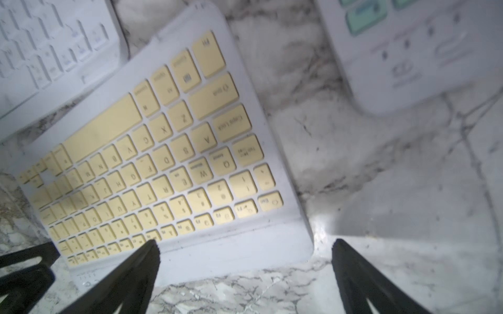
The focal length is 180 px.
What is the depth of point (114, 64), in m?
0.12
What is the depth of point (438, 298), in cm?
9.8
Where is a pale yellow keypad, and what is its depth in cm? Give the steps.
Pixel: (186, 74)
Edge pixels: (173, 76), (195, 66)
Size in the image = √((195 - 173)² + (76 - 66)²) = 24 px
True size ≈ 1.5 cm
Distance = focal length · true size / size in the image = 180 · 1.5 / 24 = 11.2 cm
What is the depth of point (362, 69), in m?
0.08
